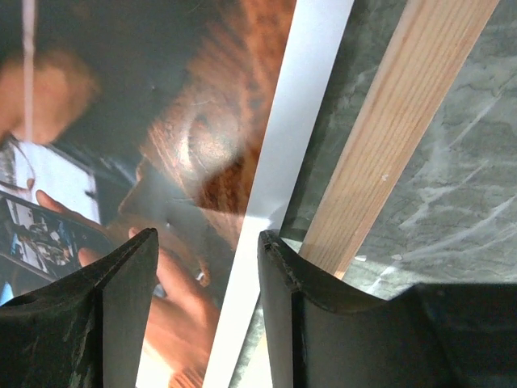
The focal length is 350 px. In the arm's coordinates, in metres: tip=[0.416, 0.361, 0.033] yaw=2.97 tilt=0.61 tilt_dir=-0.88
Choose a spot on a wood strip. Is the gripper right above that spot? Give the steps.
Wood strip: pixel (439, 27)
Going straight down, the gripper lands at: (223, 220)
Gap right in the image: about 0.067 m
Gap up in the image: about 0.082 m
Image right, in the arm's axes = (cos(yaw), sin(yaw)) = (cos(2.97), sin(2.97)) = (-0.985, 0.171)
Image up, in the arm's axes = (-sin(yaw), cos(yaw)) = (-0.171, -0.985)
Move = gap right * image right + gap up * image up = 0.067 * (-0.985, 0.171) + 0.082 * (-0.171, -0.985) = (-0.080, -0.069) m
Target = tip + move = (0.416, 0.361) + (-0.080, -0.069) = (0.336, 0.292) m
Length of the move = sqrt((-0.080)^2 + (-0.069)^2) = 0.106 m
Lined up (within 0.02 m)? 0.106 >= 0.02, so no
